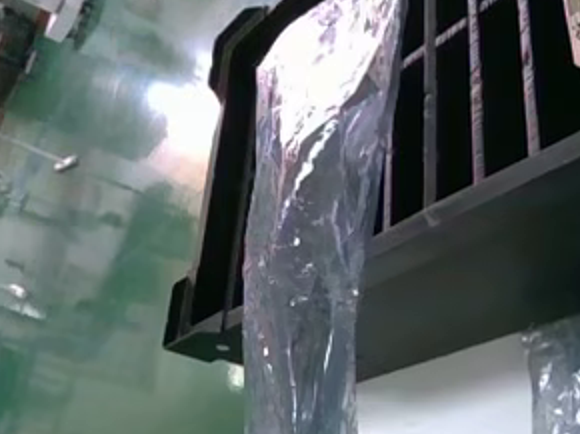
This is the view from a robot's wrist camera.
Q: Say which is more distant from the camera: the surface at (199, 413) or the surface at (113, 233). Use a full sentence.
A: Between the surface at (113, 233) and the surface at (199, 413), the one that lies farther from the camera is the surface at (113, 233).
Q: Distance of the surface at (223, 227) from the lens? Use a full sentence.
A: The range from the camera to the surface at (223, 227) is 0.68 m.
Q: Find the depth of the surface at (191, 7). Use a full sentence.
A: The photo places the surface at (191, 7) at a depth of 4.32 m.
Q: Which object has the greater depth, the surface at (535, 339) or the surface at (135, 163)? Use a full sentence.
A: When the surface at (535, 339) and the surface at (135, 163) are compared by camera distance, the farther is the surface at (135, 163).
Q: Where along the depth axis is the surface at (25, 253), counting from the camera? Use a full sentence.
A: The distance from the camera to the surface at (25, 253) is 5.58 m.
